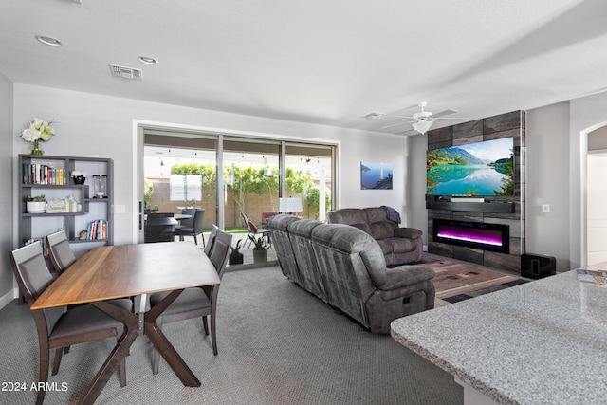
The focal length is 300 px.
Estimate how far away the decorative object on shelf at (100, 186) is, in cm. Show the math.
Endpoints: (99, 174), (100, 198)
True size ~ 33.3 cm
Size in the image = sqrt((100 - 99)**2 + (198 - 174)**2) = 24 px
Depth = focal length * true size / size in the image = 300 * 33.3 / 24 = 416.2 cm
